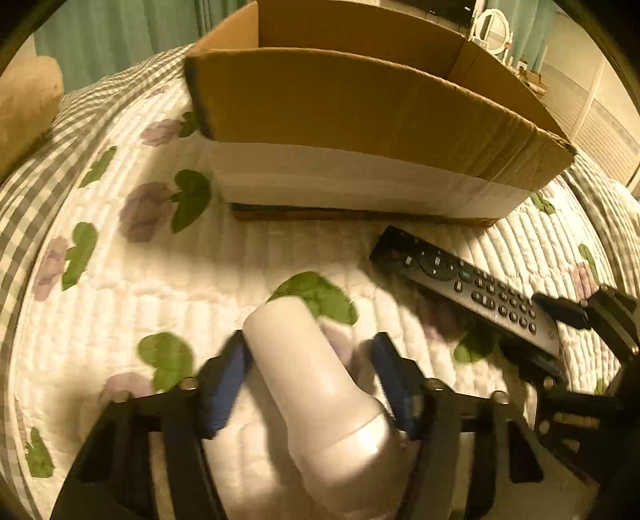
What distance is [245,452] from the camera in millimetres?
79

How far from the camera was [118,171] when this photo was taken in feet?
0.44

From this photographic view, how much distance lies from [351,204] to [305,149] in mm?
45

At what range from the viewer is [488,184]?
0.328ft

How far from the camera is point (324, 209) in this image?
127 millimetres

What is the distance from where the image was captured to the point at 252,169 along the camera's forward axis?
3.79 inches

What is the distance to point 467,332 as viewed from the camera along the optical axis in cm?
11.7

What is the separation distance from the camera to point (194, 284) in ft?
0.37

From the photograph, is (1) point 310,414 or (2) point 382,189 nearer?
(1) point 310,414

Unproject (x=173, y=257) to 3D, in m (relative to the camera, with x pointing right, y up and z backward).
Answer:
(-0.072, 0.009, -0.116)

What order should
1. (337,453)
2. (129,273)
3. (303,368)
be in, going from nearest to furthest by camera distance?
(337,453) → (303,368) → (129,273)

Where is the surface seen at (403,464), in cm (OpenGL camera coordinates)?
(3.2, -6.4, -6.1)

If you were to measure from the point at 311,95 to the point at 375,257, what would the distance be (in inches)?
3.27

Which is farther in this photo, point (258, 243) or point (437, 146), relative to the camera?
point (258, 243)

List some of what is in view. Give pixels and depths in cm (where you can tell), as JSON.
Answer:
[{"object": "checked blanket", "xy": [84, 112]}, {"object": "tan pillow", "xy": [24, 100]}, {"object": "open cardboard box", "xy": [360, 104], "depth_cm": 6.6}, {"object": "white bottle", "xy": [316, 384], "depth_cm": 7.9}]

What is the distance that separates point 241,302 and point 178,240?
2.01 inches

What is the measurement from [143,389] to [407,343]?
0.421 feet

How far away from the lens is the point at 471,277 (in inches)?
4.40
